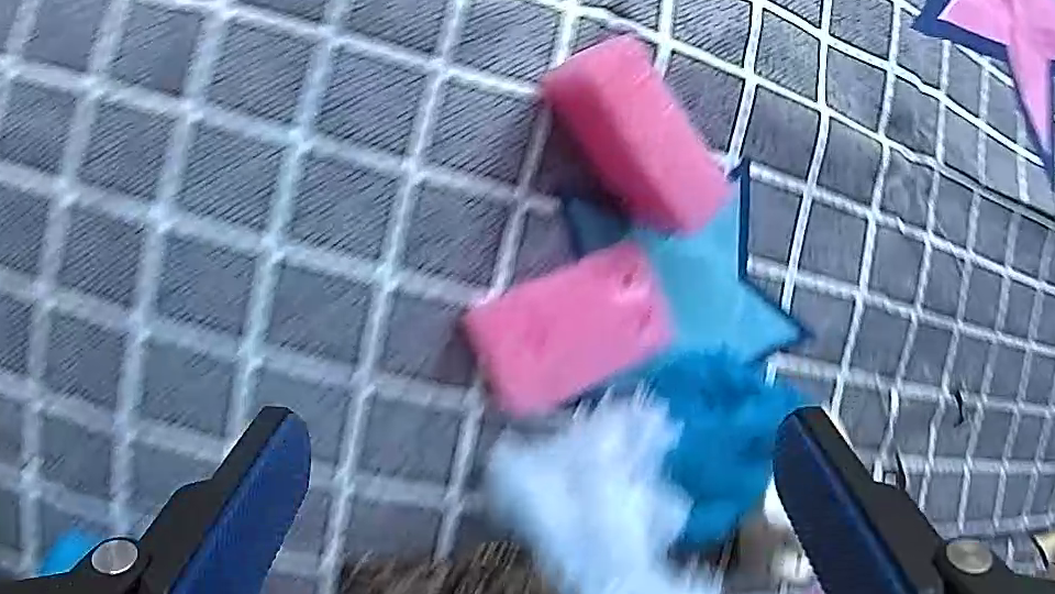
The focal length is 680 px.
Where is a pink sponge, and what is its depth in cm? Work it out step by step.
Pixel: (609, 94)
Opposite edges: (581, 52), (693, 230)
Size in the image = √((693 - 581)² + (230 - 52)²) = 210 px
Real size ≈ 7.3 cm
Distance = focal length × real size / size in the image = 680 × 7.3 / 210 = 23.6 cm
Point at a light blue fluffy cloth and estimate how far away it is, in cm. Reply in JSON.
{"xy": [585, 496], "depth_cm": 20.9}
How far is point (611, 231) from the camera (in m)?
0.258
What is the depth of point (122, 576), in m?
0.063
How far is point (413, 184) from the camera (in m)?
0.237
